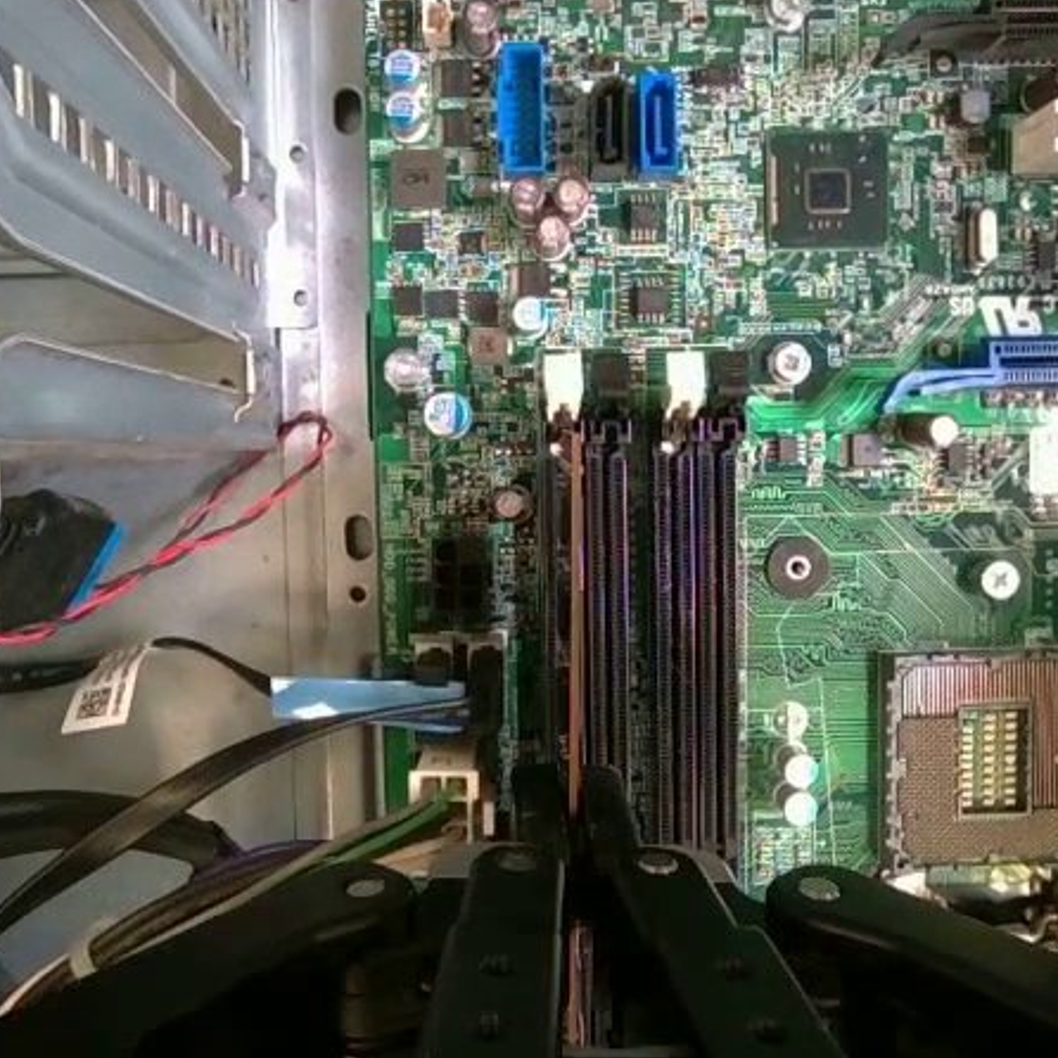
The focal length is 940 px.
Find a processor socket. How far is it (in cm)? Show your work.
Pixel: (983, 748)
Endpoints: (993, 653), (993, 859)
Apparent size = 859 - 653 = 206 px
Real size ≈ 4.1 cm
Distance from the camera = focal length * real size / apparent size = 940 * 4.1 / 206 = 18.7 cm
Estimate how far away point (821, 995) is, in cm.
10.1
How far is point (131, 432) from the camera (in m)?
0.115
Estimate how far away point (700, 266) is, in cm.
17.6
